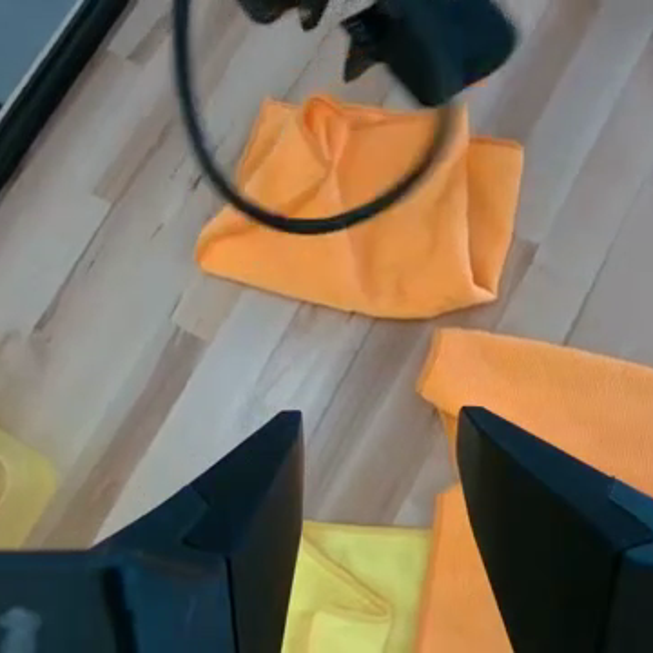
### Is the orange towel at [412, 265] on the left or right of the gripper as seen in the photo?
Right!

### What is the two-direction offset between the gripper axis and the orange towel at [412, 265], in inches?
The gripper should go 2.0 inches to the right and 1.6 inches down.

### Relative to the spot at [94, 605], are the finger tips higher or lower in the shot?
The finger tips are higher in the shot.

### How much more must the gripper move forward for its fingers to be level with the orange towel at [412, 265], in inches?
Still 12.1 inches.

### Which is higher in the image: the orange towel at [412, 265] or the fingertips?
In the image, the orange towel at [412, 265] appears higher than the fingertips.

